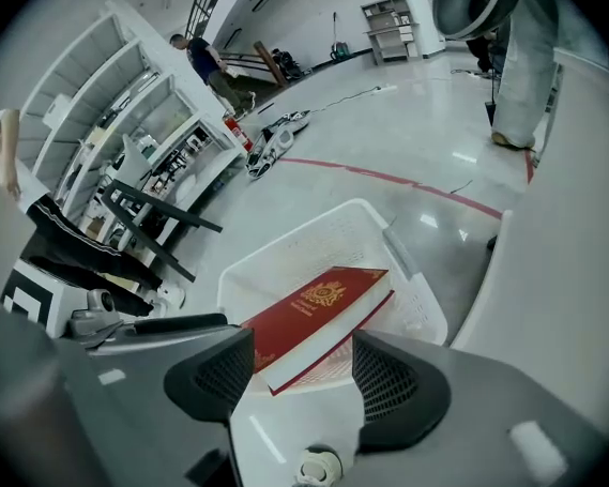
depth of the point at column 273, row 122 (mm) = 1456
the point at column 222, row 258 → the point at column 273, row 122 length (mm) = 1508
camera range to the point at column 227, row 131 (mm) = 1068
